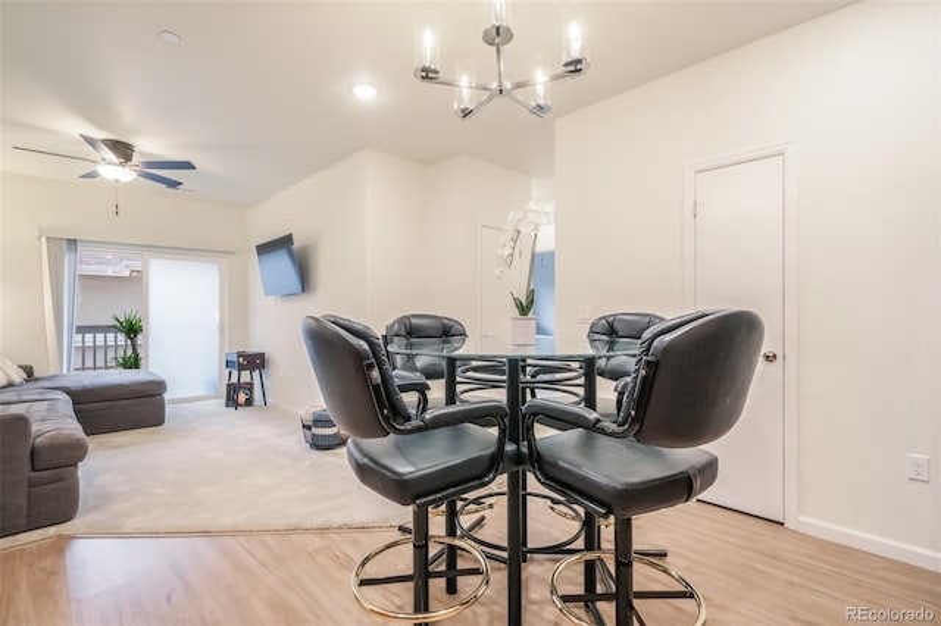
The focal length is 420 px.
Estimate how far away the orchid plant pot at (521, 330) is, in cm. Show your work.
Edges: (523, 315), (523, 346)
Physical span ≈ 15.5 cm
Span in the image = 346 − 315 = 31 px
Depth = focal length × physical span ÷ span in the image = 420 × 15.5 ÷ 31 = 210.0 cm
